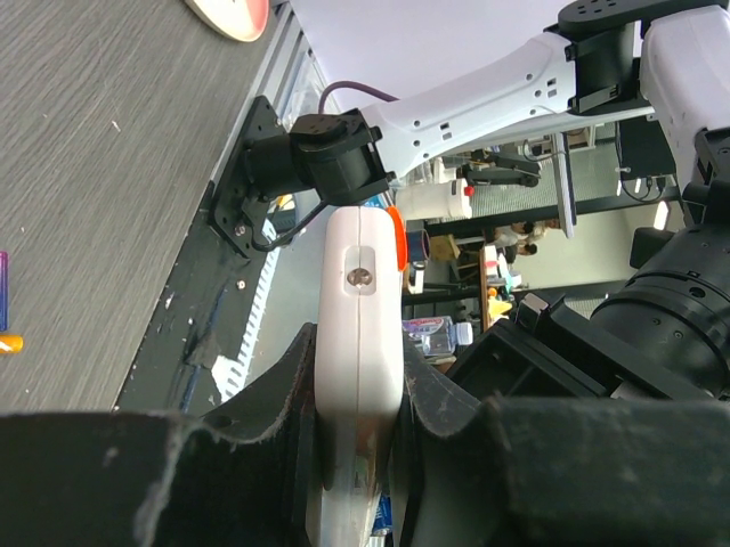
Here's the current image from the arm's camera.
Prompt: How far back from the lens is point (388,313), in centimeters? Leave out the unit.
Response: 9.2

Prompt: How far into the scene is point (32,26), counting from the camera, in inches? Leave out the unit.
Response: 10.9

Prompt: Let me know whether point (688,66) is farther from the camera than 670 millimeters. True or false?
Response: false

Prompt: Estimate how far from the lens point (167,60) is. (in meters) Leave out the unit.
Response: 0.387

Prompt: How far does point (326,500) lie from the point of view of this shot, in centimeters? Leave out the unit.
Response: 10.9

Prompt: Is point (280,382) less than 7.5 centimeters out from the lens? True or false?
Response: false

